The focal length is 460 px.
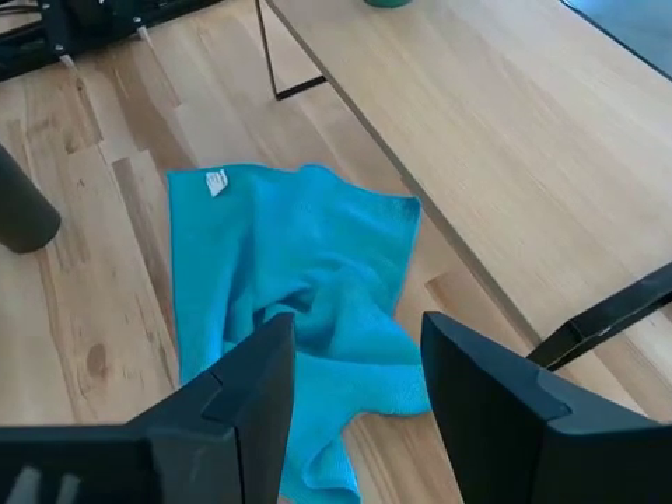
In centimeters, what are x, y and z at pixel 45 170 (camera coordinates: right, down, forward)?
(-33.6, -9.5, 51.3)

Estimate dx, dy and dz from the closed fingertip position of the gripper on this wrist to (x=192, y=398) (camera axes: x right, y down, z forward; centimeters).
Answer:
(-2.8, 0.2, -4.5)

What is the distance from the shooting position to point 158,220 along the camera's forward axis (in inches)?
18.43

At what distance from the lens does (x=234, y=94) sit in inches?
22.02

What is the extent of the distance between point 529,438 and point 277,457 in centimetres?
4.5

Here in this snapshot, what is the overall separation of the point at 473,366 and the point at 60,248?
1.598 ft

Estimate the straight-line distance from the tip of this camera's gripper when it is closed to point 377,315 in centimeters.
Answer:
26.5

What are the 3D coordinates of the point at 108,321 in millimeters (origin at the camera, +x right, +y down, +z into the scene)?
(-210, 64, 412)

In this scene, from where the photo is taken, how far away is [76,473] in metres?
0.036

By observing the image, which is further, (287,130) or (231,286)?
(287,130)

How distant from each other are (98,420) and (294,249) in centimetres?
21.8

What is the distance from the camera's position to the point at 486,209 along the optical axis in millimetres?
275

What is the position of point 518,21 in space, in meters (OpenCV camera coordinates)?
(0.142, -0.179, 0.357)

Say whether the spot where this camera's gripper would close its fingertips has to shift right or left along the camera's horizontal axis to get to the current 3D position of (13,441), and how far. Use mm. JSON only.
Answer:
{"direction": "left", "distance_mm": 32}

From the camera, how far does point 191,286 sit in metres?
0.416

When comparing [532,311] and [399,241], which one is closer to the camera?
[532,311]

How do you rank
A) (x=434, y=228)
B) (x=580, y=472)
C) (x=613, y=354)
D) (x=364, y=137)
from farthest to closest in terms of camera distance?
(x=364, y=137) → (x=434, y=228) → (x=613, y=354) → (x=580, y=472)

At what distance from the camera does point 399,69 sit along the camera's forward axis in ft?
1.118

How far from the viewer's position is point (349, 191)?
463 mm

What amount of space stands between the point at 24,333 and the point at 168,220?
169 mm

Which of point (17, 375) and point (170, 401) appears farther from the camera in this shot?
point (17, 375)

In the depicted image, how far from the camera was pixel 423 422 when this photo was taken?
0.358 m

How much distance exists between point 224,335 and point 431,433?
0.185m

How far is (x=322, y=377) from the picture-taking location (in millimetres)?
354

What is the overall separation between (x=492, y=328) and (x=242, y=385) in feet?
1.177

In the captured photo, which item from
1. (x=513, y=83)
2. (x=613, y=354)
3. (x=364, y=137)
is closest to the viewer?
(x=513, y=83)

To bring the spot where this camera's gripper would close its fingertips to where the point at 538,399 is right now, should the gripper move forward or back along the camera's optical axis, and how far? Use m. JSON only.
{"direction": "back", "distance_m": 0.044}
